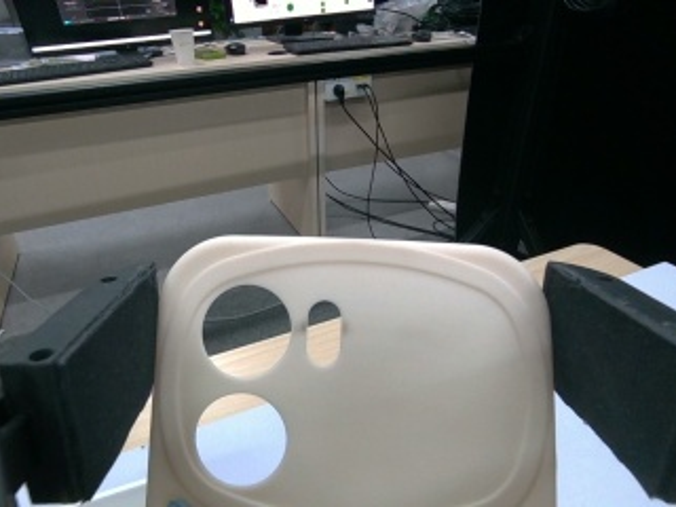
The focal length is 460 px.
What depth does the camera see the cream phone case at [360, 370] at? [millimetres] It's roughly 91 mm from the lens.
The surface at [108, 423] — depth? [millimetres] Estimated at 71 mm.
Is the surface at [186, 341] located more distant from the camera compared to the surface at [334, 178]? no
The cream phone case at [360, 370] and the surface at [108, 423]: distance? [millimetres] roughly 46 mm
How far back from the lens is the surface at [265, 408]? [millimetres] That's 379 mm.
